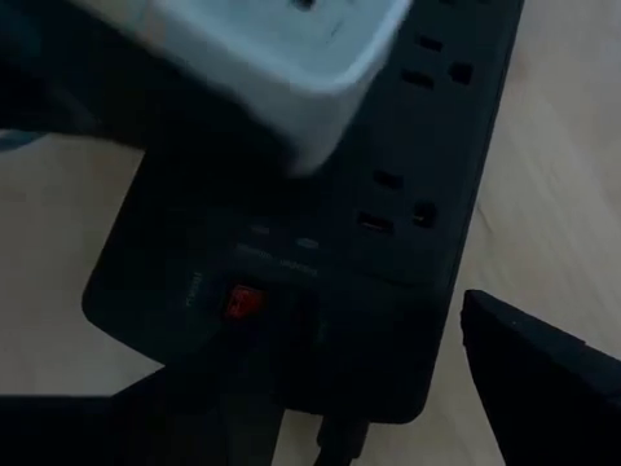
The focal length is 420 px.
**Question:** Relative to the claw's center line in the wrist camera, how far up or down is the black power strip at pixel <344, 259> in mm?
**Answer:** 15 up

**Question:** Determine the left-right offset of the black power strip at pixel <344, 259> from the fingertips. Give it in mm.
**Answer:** 8 to the left

